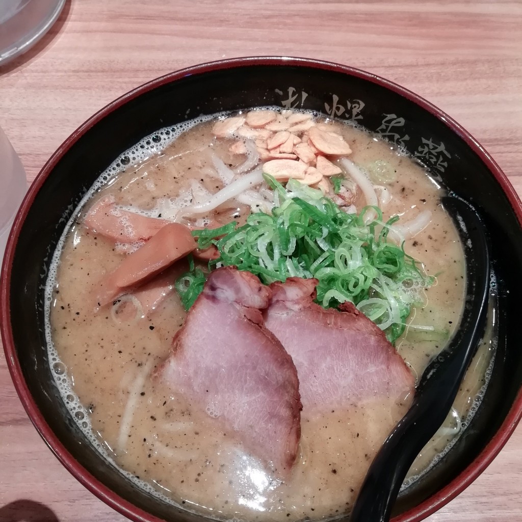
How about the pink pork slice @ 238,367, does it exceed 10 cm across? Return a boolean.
False
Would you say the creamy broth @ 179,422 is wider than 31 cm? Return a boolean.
False
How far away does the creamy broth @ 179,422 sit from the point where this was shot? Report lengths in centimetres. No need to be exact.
24 cm
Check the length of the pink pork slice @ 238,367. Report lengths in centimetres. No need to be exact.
8 cm
